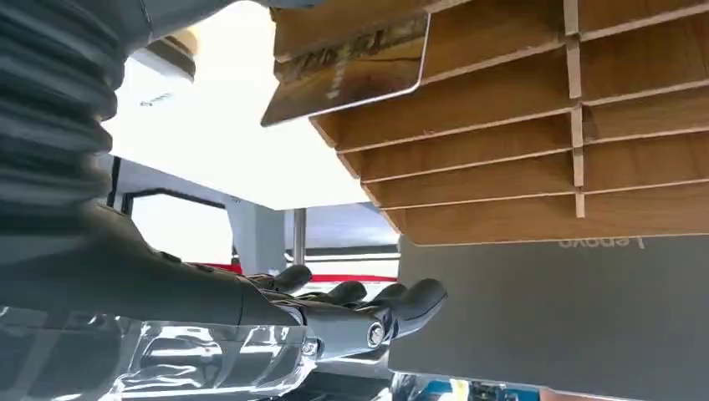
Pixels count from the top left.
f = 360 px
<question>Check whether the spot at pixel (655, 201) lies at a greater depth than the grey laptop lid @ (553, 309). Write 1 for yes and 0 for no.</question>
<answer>0</answer>
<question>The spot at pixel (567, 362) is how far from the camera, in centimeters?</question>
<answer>Depth: 28.7 cm.</answer>
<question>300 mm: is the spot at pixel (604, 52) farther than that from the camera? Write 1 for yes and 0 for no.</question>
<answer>0</answer>
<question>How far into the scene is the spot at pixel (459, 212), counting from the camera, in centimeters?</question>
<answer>I'd estimate 21.9 cm.</answer>
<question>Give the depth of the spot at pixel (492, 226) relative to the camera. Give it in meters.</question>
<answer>About 0.209 m from the camera.</answer>
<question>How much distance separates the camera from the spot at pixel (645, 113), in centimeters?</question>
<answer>13.9 cm from the camera.</answer>
